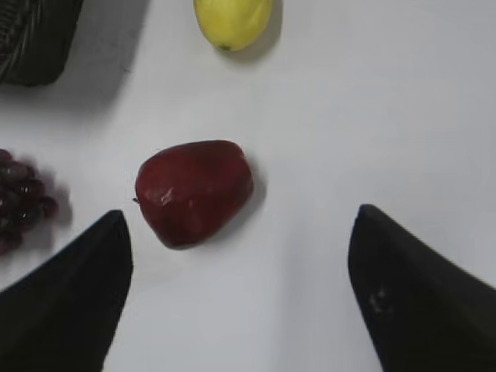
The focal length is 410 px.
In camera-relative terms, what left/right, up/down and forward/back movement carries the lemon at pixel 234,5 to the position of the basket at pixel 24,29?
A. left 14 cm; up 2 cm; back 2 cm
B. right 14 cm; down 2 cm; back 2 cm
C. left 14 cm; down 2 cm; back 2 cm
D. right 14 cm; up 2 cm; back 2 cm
C. left 14 cm; down 2 cm; back 2 cm
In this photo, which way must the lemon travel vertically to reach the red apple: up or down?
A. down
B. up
A. down
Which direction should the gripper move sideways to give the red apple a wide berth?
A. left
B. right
B. right
